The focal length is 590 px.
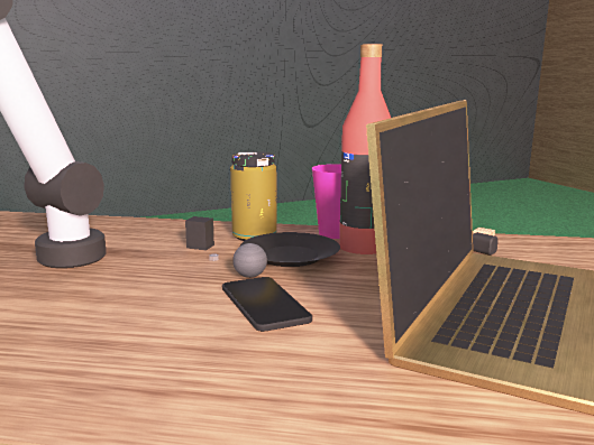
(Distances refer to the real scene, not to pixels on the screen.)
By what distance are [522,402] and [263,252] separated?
38.1cm

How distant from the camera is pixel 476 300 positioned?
689 mm

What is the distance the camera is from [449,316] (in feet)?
2.112

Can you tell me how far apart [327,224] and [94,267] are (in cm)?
36.7

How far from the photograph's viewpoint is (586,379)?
52.0cm

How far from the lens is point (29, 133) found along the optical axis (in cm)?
76.1

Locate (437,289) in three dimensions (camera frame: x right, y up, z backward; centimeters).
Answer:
(16.3, -7.9, -69.2)

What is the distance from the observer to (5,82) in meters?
0.722

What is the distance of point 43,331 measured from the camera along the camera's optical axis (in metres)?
0.630

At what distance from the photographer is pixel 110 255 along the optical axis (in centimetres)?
88.3

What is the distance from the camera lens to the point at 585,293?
2.346 feet

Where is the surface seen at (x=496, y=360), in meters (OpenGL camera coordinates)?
(0.185, -0.128, -0.552)

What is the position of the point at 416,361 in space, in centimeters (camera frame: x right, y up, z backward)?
(11.0, -12.9, -55.0)

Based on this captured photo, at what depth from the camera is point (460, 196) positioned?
0.792m
